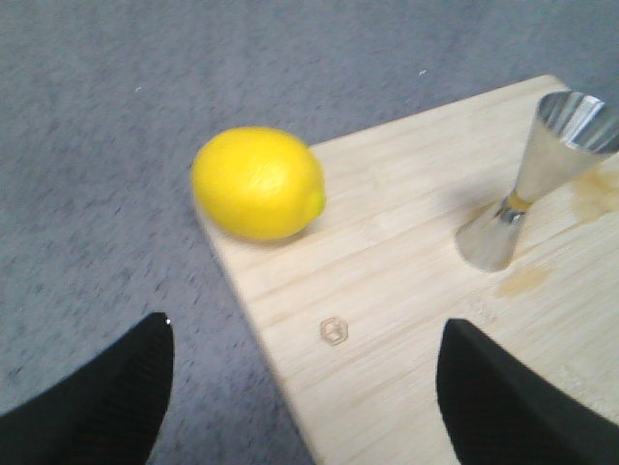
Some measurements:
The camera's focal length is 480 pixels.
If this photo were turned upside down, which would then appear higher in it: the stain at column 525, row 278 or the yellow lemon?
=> The stain.
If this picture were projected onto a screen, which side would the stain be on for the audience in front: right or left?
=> Right.
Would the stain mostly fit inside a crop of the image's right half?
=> Yes.
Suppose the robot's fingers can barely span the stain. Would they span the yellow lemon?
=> No.
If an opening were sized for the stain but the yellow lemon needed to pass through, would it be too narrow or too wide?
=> Too narrow.
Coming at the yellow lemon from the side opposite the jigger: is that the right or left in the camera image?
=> Left.
